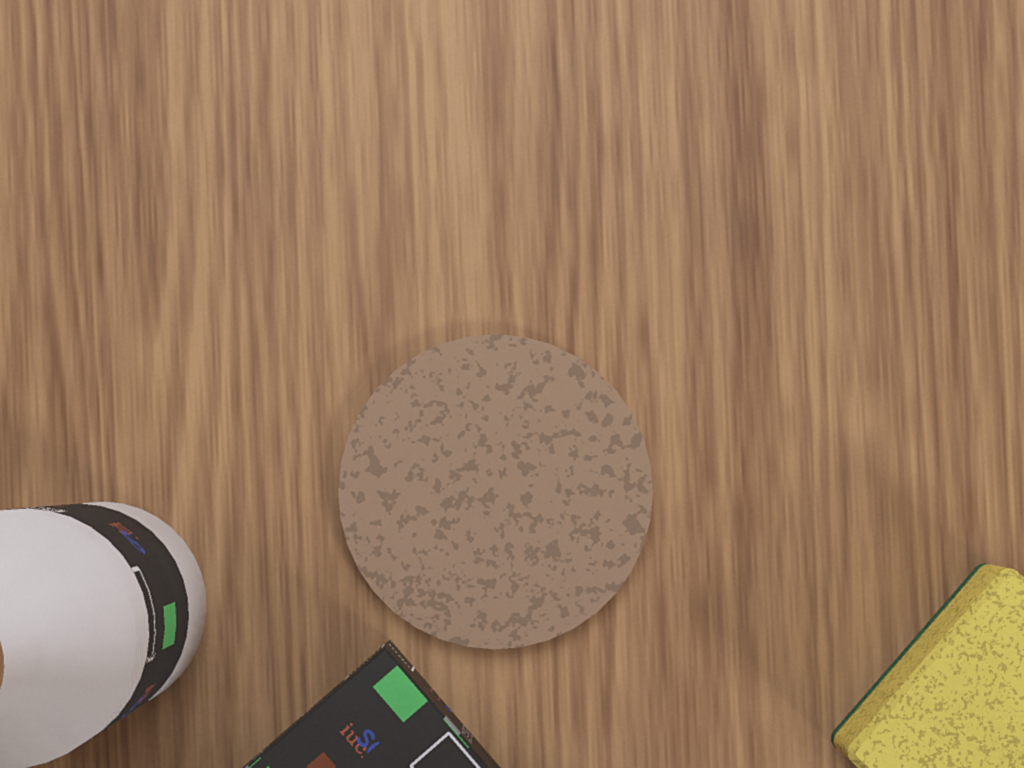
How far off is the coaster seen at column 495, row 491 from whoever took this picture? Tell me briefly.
I'd say 0.722 m.
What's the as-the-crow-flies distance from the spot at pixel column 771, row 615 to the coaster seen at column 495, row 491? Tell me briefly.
That's roughly 0.087 m.
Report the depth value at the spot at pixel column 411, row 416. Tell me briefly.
Depth: 0.723 m.
